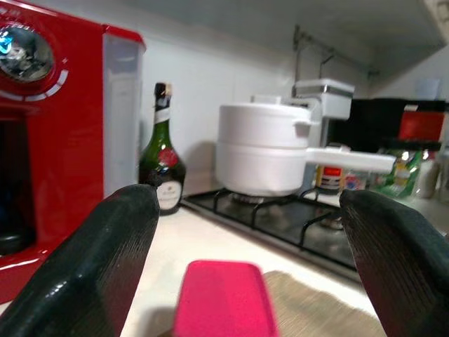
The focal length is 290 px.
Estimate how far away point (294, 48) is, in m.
0.929
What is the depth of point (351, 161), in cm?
55.6
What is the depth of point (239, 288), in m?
0.215
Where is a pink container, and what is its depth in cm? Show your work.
Location: (223, 302)
Endpoints: (179, 298), (269, 298)
Size in the image = 269 − 179 = 90 px
Actual size ≈ 6.4 cm
Depth = focal length × actual size / size in the image = 290 × 6.4 / 90 = 20.6 cm
